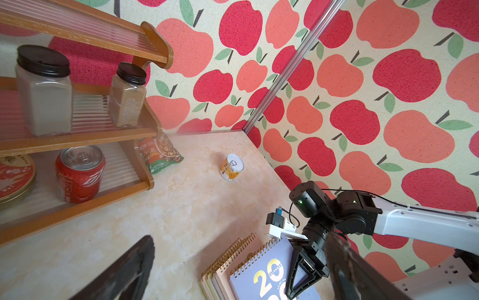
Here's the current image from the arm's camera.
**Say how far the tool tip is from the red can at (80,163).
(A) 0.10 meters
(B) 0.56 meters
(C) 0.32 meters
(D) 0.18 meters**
(C) 0.32 meters

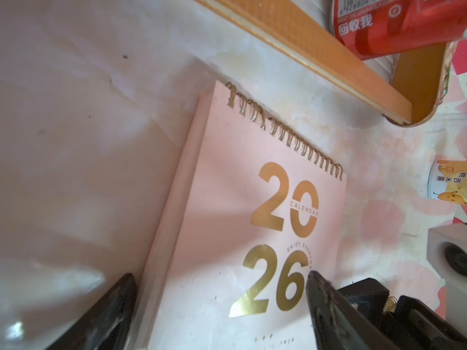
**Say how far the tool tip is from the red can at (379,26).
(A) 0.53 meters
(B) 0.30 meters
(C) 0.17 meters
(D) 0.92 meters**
(C) 0.17 meters

